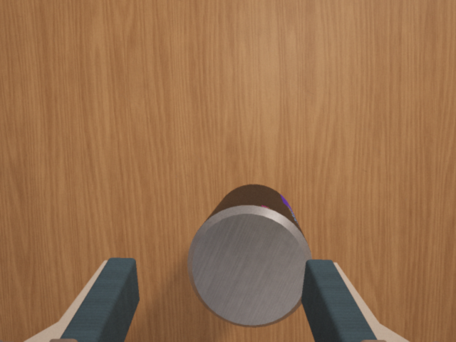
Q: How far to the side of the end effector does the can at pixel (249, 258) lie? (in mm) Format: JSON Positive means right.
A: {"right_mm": 16}
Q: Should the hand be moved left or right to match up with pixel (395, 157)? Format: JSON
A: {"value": "right"}
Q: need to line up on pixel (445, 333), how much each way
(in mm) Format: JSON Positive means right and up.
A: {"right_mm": 201, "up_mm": -152}
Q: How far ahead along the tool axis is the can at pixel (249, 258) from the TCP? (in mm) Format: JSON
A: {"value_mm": 53}
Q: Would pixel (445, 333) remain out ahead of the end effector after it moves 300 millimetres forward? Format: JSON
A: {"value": false}
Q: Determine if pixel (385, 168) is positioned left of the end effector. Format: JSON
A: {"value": false}
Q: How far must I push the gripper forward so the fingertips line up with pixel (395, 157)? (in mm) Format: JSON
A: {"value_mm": 157}
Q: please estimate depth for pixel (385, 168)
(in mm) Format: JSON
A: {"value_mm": 257}
